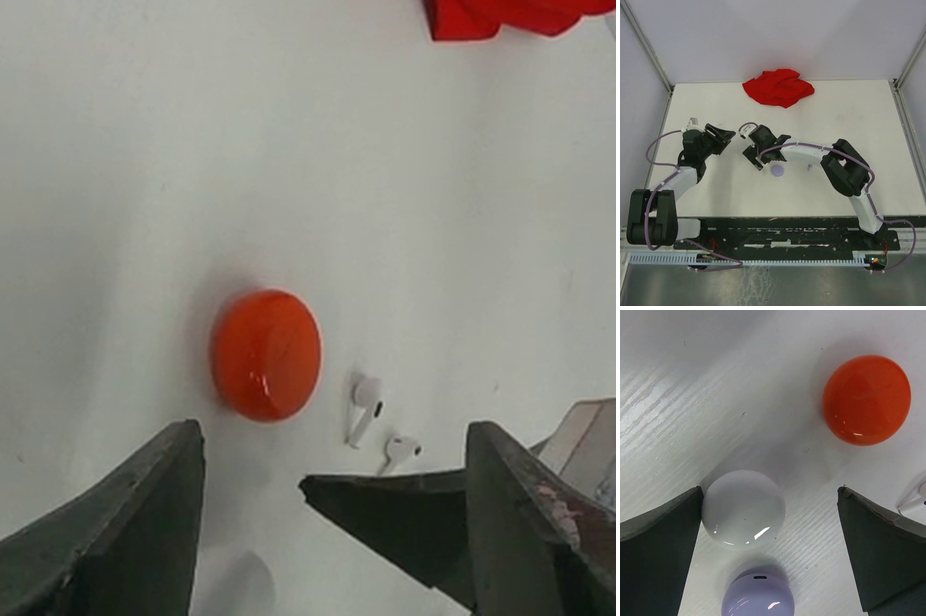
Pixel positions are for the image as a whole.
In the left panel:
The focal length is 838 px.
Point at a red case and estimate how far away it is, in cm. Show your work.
Pixel: (266, 354)
Edge pixels: (266, 289), (266, 422)
Size in the image = 422 − 289 = 133 px
Actual size ≈ 4.8 cm
Distance = focal length × actual size / size in the image = 838 × 4.8 / 133 = 30.2 cm
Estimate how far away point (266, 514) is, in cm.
32.7
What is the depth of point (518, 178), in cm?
54.0
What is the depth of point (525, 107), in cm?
54.5
